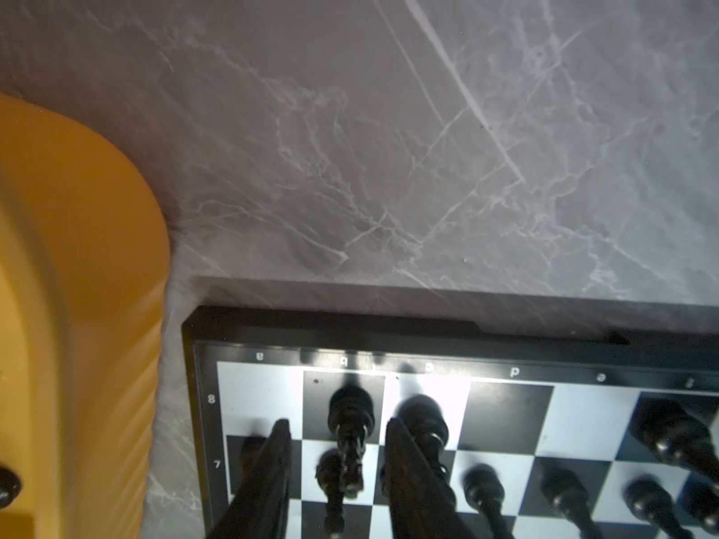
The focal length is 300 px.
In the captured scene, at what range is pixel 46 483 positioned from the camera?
6.4 centimetres

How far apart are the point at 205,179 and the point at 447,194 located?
90 millimetres

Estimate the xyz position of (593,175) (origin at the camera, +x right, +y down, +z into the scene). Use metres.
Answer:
(0.083, -0.032, 0.114)

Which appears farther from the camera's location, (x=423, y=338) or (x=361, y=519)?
(x=361, y=519)

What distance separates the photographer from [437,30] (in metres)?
0.099

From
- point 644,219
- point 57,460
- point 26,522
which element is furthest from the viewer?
point 26,522

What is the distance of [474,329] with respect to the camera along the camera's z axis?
12.2 cm

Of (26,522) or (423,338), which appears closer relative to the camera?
(423,338)

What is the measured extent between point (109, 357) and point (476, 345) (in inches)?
4.62

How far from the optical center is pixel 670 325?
132 millimetres

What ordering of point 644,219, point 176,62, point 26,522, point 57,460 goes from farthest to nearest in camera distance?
1. point 26,522
2. point 644,219
3. point 176,62
4. point 57,460

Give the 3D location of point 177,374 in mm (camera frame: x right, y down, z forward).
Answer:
(-83, 44, 132)

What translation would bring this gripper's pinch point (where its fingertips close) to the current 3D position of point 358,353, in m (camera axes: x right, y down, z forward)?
(0.006, -0.020, 0.018)

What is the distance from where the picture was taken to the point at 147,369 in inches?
4.33

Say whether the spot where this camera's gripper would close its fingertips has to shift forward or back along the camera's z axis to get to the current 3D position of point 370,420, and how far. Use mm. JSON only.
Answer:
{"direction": "forward", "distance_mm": 21}

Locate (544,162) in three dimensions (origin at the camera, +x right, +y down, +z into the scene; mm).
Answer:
(65, -36, 112)

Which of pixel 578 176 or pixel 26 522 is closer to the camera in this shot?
pixel 578 176

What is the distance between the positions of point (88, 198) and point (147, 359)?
5.9 cm

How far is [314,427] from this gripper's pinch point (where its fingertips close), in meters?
0.032

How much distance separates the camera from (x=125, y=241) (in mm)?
83

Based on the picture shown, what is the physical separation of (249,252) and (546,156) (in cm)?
11.4

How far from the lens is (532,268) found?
0.123 metres

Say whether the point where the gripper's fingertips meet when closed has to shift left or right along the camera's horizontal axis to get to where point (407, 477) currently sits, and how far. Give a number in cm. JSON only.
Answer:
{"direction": "right", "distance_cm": 1.8}

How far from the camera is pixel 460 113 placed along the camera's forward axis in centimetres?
10.6

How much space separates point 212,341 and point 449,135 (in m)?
0.110

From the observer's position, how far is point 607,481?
0.439 ft

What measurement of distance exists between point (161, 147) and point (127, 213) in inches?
1.25
